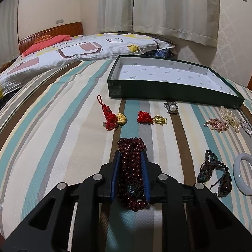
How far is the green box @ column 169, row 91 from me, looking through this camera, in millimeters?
Close to 198mm.
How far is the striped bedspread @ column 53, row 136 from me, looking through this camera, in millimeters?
Close to 151mm.
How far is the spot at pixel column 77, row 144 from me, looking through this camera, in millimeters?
Close to 143mm.
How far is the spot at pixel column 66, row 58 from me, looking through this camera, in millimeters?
Close to 468mm.
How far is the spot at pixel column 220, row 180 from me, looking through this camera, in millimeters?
Close to 98mm.
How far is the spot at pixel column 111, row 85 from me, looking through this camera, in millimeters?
Close to 197mm.
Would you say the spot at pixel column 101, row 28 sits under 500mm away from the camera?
No
